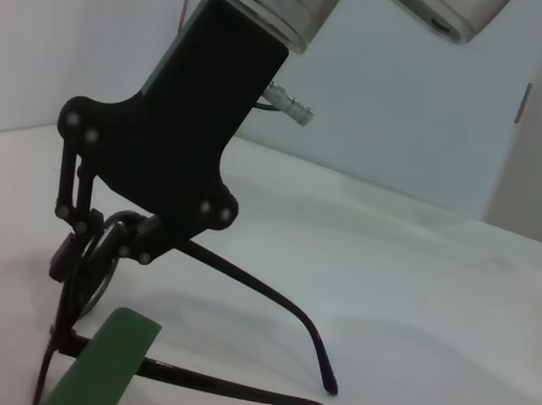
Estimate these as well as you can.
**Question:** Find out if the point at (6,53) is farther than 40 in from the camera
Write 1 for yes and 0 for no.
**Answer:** 0

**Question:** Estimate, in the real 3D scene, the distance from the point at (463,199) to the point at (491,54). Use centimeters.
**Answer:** 15.5 cm

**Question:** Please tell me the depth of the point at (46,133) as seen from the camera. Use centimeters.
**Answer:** 68.9 cm

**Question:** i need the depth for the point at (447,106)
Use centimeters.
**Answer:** 79.4 cm

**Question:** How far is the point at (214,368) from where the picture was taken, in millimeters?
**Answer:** 392 mm

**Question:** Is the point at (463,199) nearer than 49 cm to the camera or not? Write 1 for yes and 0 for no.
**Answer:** 0

